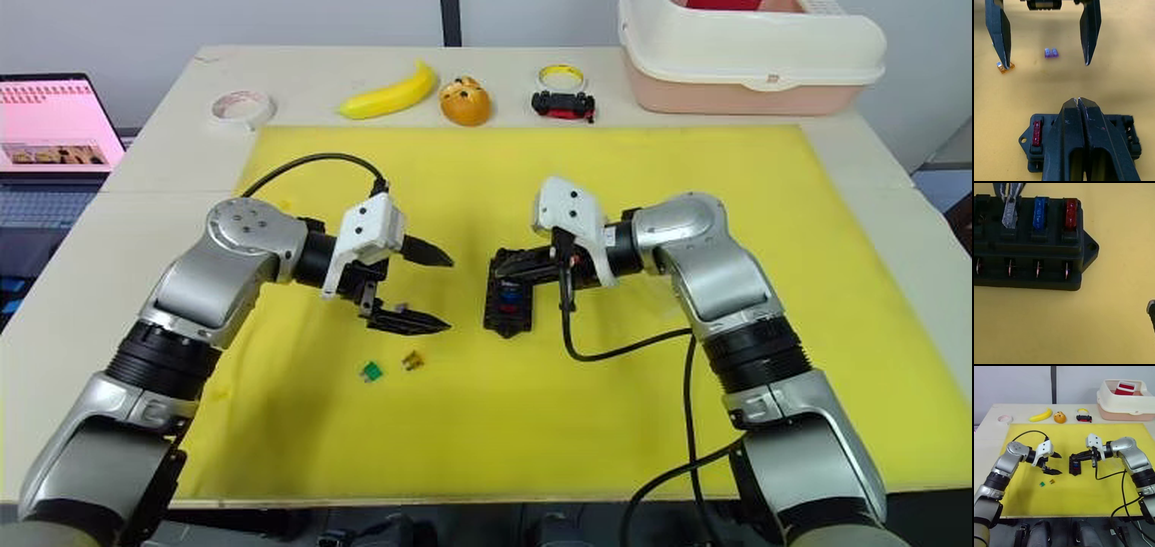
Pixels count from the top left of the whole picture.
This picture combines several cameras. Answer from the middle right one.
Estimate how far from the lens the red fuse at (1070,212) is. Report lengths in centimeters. Close to 14.5 centimeters.
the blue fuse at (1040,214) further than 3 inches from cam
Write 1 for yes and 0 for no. 1
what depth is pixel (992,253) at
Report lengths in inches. 5.5 inches from the camera.
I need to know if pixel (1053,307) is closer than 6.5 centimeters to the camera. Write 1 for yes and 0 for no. 0
